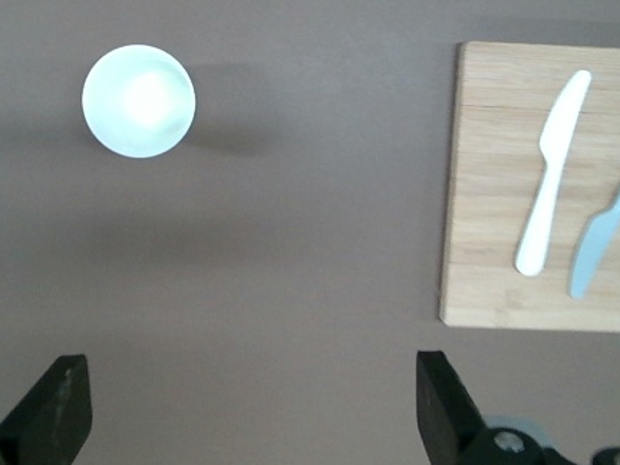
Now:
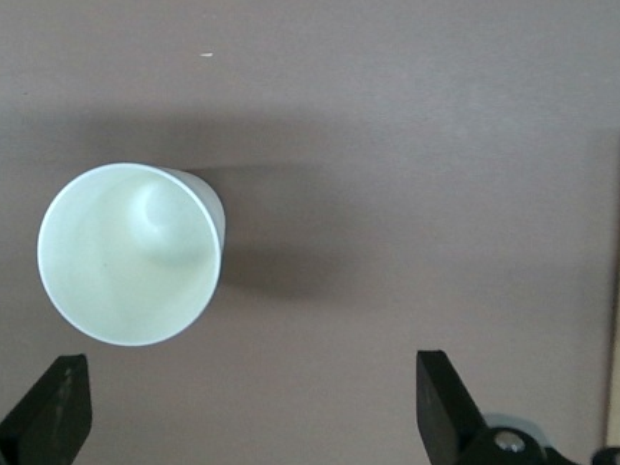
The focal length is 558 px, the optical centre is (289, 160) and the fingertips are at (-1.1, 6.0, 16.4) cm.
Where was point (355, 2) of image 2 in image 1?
out of view
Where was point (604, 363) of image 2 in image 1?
[443, 193]
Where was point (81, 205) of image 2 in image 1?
[107, 76]
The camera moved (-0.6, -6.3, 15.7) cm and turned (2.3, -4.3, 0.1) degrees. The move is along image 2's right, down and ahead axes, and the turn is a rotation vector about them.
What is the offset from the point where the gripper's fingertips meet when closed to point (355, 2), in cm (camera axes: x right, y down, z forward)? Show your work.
In image 1: out of view, so can't triangulate
Estimated depth ~ 29.4 cm
Right of the camera = (x - centre x) * depth / focal length = (355 - 289) * 29.4 / 558 = 3.5 cm
Down from the camera = (y - centre y) * depth / focal length = (2 - 160) * 29.4 / 558 = -8.3 cm
Offset = (right, down, depth) - fingertips = (3.5, -8.3, 29.4) - (-1.1, 6.0, 16.4) = (4.6, -14.3, 13.0) cm
Would the fingertips close on that exact spot? no
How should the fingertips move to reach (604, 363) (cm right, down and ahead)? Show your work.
In image 1: (443, 193)
Lens distortion: small
With the camera's turn undone = (443, 193) rotated by (-2.3, 4.3, -0.1) degrees = (490, 216)
Parallax in y = 216 - 363 = -147 px
Pixels from centre = 216 - 160 = 56 px
Depth = (focal length * move down - pixels from centre * move ahead) / parallax = (558 * (-6.3) - 56 * 15.7) / (-147) = (-3515.4 - 879.2) / (-147) = -4394.6 / (-147) = 29.9 cm
Right of the camera ~ 17.2 cm
Down from the camera ~ 11.1 cm
Offset = (right, down, depth) - fingertips = (17.2, 11.1, 29.9) - (-1.1, 6.0, 16.4) = (18.3, 5.1, 13.5) cm
Would the fingertips close on that exact spot? no
